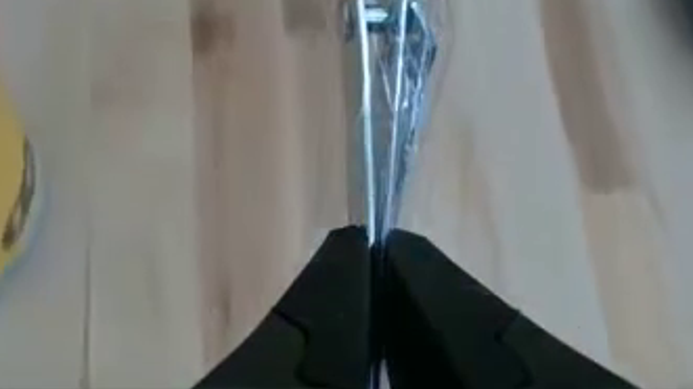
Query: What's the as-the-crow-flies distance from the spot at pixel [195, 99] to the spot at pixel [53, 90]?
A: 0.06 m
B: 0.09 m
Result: A: 0.06 m
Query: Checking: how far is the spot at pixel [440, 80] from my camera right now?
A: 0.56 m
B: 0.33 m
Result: B: 0.33 m
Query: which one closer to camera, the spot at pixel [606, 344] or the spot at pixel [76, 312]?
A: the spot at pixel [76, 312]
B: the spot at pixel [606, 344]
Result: A: the spot at pixel [76, 312]
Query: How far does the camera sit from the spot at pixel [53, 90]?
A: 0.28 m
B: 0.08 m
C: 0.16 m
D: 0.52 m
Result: A: 0.28 m
